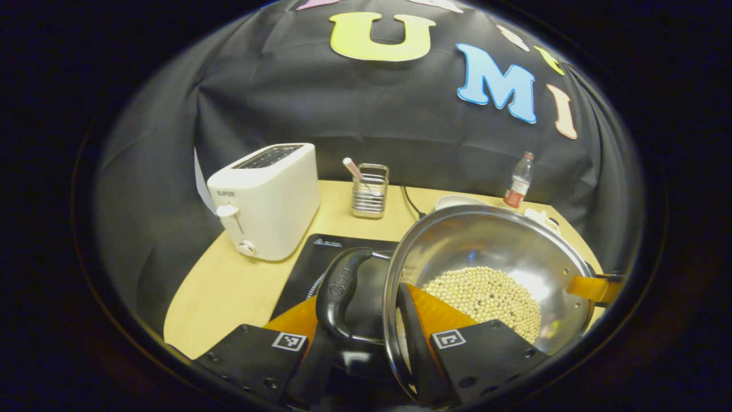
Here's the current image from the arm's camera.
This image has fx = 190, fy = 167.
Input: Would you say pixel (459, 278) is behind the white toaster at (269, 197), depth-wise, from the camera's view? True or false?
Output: False
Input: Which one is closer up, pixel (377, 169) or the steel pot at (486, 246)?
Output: The steel pot at (486, 246)
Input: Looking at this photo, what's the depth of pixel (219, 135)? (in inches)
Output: 18.2 inches
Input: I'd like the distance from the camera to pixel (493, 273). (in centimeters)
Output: 19.8 centimeters
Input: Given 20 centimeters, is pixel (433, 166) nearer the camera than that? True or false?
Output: False
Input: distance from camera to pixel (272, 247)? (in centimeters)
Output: 27.5 centimeters
